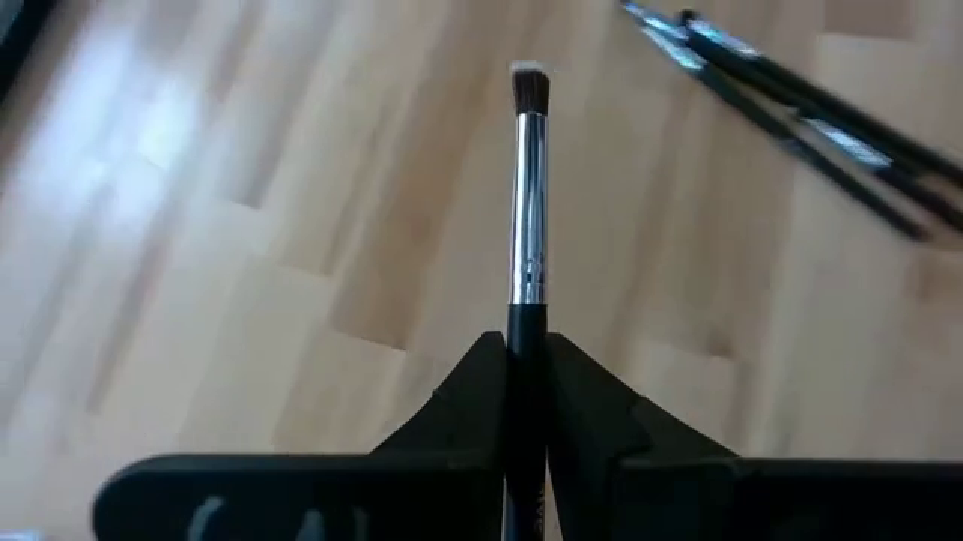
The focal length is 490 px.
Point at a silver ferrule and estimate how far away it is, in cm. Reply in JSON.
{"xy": [530, 194], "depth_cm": 9.9}
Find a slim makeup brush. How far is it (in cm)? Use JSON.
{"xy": [527, 420], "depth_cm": 9.0}
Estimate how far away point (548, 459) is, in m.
0.089
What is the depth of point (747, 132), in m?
0.198
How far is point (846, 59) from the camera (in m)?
0.197
